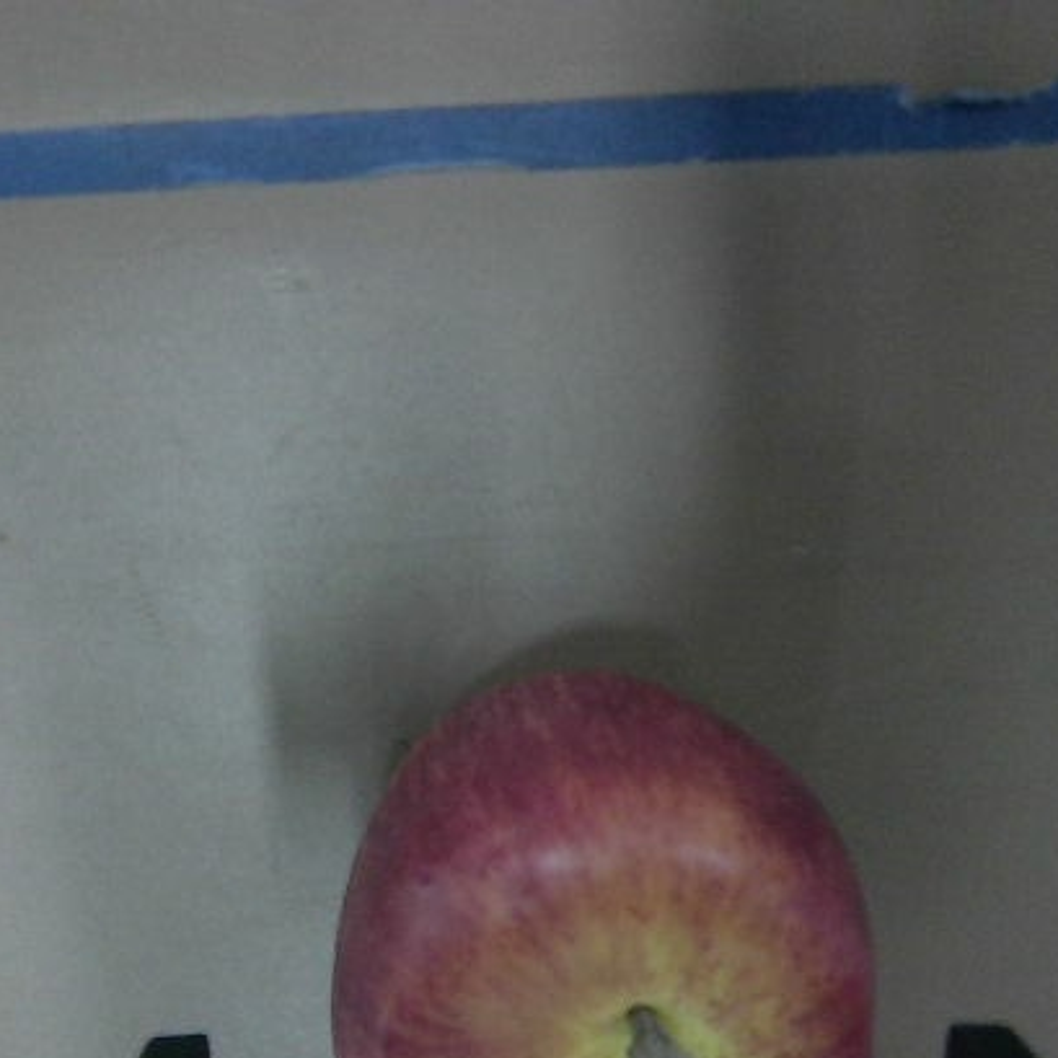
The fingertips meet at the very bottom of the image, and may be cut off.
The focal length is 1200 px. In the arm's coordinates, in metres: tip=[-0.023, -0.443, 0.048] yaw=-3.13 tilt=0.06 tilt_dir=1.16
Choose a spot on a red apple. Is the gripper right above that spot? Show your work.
Red apple: at (606, 963)
Where the gripper would land: (570, 1055)
Offset right in the image ≈ 0.004 m
Offset up in the image ≈ 0.020 m
Image right, in the arm's axes = (cos(yaw), sin(yaw)) = (cos(-3.13), sin(-3.13)) = (-1.000, -0.012)
Image up, in the arm's axes = (-sin(yaw), cos(yaw)) = (0.012, -1.000)
Move = offset right × image right + offset up × image up = 0.004 × (-1.000, -0.012) + 0.020 × (0.012, -1.000) = (-0.004, -0.020) m
Target = tip + move = (-0.023, -0.443) + (-0.004, -0.020) = (-0.027, -0.463) m
Length of the move = √((-0.004)² + (-0.020)²) = 0.02040 m
Lined up (within 0.02 m)? 0.02040 ≥ 0.02, so no
